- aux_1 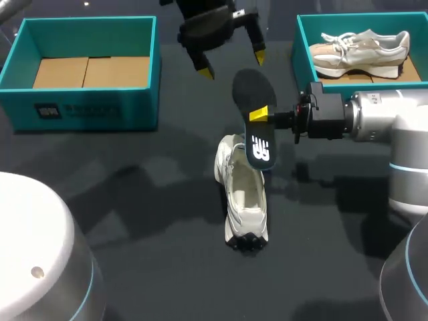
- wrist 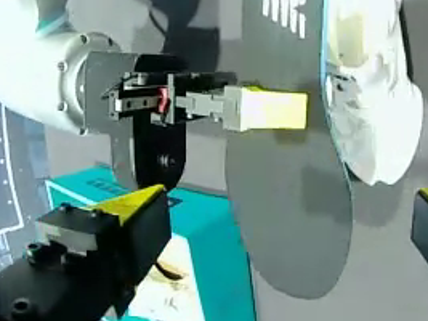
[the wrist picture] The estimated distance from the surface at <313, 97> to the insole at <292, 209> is 8 cm.
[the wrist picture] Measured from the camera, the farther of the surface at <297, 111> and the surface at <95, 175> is the surface at <95, 175>.
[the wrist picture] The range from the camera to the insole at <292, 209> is 22 cm.
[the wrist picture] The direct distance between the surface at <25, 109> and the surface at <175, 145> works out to 18 cm.
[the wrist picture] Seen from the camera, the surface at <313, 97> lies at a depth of 20 cm.
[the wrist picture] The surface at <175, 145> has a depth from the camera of 28 cm.
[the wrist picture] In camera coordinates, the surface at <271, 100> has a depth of 20 cm.
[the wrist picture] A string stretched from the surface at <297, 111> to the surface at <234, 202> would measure 8 cm.
